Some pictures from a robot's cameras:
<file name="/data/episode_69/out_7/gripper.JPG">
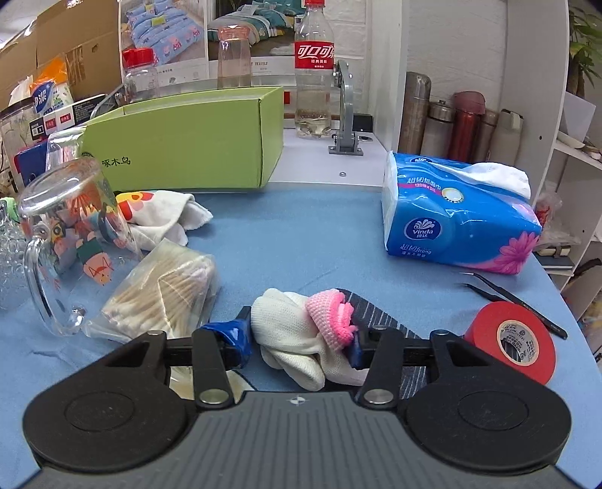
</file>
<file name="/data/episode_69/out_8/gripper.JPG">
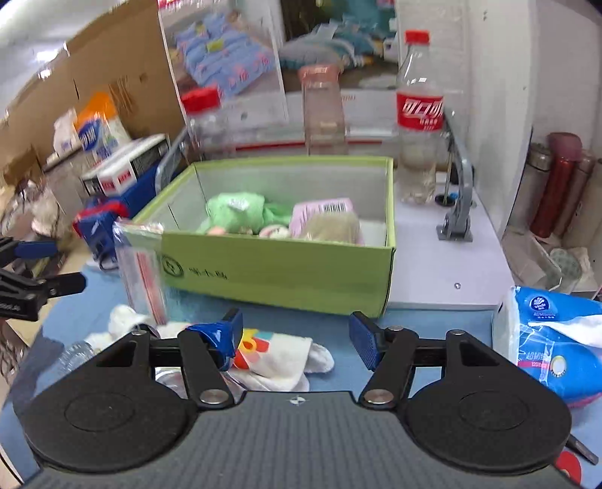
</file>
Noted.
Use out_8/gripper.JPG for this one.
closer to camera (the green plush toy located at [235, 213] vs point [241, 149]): green plush toy located at [235, 213]
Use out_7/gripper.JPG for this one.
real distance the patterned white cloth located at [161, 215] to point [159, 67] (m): 0.45
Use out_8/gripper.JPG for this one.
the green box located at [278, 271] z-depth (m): 0.24
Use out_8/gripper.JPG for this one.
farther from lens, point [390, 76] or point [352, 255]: point [390, 76]
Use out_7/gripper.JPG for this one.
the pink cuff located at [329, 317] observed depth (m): 0.11
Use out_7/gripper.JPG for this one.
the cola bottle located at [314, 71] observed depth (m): 0.36
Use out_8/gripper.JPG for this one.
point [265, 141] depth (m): 0.43
